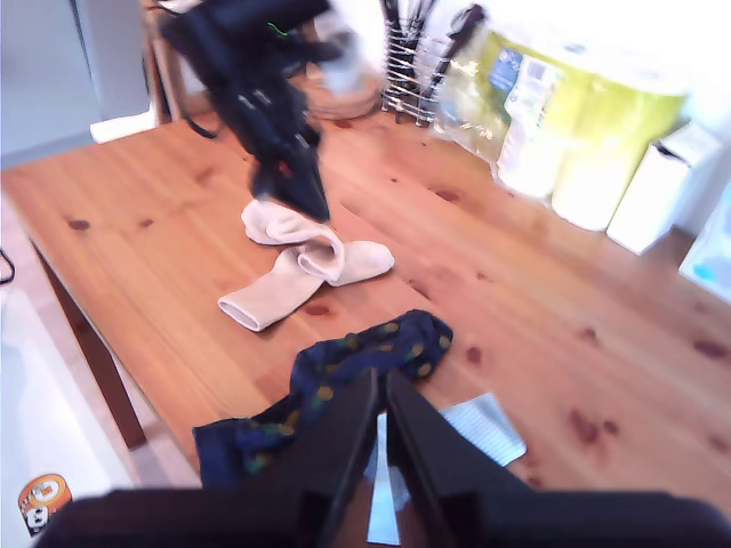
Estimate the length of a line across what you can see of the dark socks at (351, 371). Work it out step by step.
Actual size: about 28.3 cm
Edges: (199, 458), (441, 320)
Size in pixels = sqrt((441 - 199)^2 + (458 - 320)^2) = 279 px
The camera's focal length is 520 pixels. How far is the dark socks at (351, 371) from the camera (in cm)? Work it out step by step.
Distance = focal length * actual size / size in pixels = 520 * 28.3 / 279 = 52.7 cm
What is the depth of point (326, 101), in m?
0.974
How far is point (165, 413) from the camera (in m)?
0.494
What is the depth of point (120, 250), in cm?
66.3
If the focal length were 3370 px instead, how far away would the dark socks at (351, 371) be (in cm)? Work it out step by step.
Distance = focal length * actual size / size in pixels = 3370 * 28.3 / 279 = 341.8 cm
